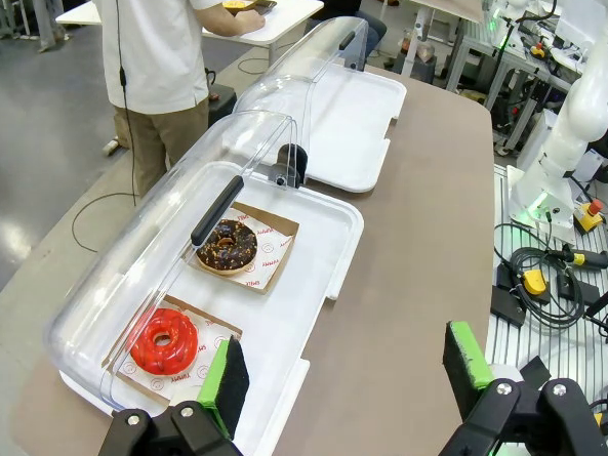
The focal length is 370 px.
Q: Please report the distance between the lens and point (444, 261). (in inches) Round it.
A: 23 inches.
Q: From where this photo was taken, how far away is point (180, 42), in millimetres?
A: 782 millimetres.
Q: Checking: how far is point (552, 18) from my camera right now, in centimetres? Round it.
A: 203 centimetres.
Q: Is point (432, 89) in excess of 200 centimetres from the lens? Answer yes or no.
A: No.
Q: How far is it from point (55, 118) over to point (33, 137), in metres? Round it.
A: 0.23 metres.
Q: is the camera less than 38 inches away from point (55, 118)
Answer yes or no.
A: No.
